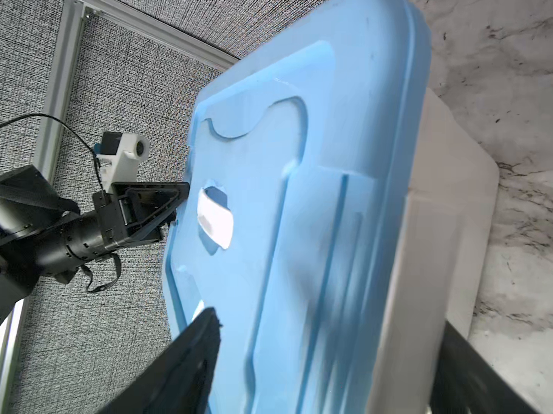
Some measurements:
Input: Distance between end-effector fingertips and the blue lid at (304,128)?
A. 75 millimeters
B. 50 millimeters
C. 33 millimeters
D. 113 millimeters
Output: A
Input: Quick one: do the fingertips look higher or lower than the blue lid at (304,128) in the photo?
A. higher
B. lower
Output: B
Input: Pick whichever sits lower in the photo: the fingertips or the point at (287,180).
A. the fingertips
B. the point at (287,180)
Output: A
